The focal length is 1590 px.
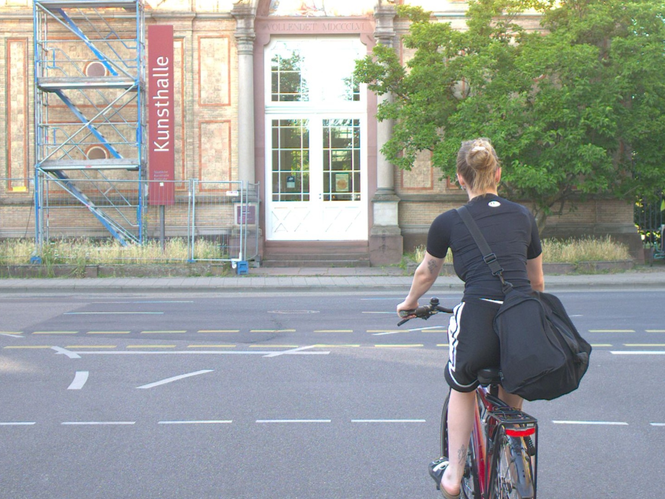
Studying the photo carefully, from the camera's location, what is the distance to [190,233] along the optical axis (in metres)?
40.7

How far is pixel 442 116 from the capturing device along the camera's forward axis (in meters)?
37.5

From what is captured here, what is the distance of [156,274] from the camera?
36521 millimetres

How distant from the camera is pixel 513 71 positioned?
3694 centimetres

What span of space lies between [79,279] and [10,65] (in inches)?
333

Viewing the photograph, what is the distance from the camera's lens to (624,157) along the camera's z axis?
40.6 meters

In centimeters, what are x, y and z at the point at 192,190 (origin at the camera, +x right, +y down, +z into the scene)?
(-360, -152, 4072)

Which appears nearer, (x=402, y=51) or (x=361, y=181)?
(x=402, y=51)

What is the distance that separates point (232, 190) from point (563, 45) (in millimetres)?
9474

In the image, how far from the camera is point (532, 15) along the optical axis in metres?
40.6

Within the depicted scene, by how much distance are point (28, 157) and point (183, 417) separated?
29.8 meters

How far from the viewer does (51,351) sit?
17.7 metres

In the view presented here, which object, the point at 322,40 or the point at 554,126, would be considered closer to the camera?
the point at 554,126

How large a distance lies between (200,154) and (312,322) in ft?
64.8

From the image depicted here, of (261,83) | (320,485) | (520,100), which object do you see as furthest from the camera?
(261,83)

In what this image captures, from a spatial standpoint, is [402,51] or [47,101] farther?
[47,101]

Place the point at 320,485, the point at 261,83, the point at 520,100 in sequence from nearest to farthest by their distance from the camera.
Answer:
1. the point at 320,485
2. the point at 520,100
3. the point at 261,83

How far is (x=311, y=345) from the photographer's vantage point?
18.4m

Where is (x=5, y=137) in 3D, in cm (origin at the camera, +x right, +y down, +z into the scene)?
(-858, -293, 4166)

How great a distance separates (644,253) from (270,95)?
10.4m

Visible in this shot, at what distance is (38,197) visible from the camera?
4080 centimetres

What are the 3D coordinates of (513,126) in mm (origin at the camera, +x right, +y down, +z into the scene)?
(4058, -2746, 35523)

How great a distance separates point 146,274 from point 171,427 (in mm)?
25278
